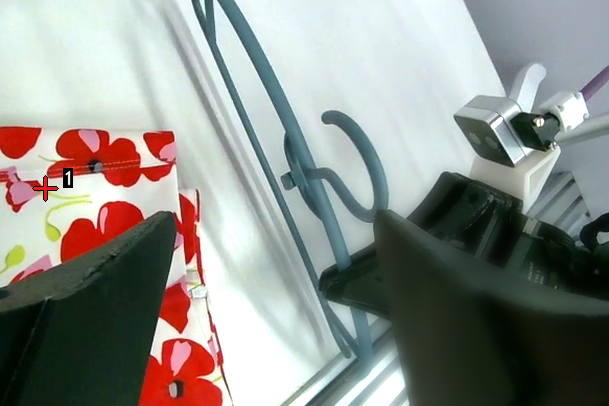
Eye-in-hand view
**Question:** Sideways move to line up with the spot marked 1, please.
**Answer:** 15.3 centimetres left or so.

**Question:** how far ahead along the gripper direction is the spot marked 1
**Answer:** 8.0 centimetres more.

